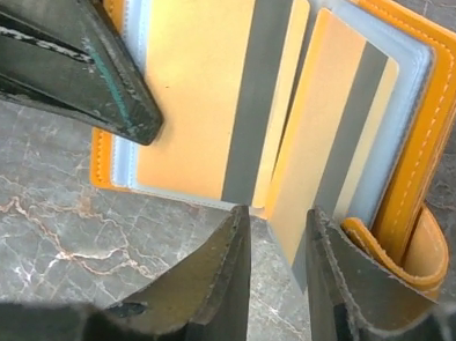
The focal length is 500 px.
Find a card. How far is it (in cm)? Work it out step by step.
Pixel: (226, 27)
Edge pixels: (145, 75), (289, 105)
Size in the image = √((289 − 145)² + (105 − 75)²) = 147 px
Physical size ≈ 5.4 cm
Distance = focal length × physical size ÷ size in the image = 500 × 5.4 ÷ 147 = 18.4 cm
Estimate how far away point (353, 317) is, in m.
0.070
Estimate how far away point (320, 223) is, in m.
0.125
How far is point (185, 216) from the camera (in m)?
0.252
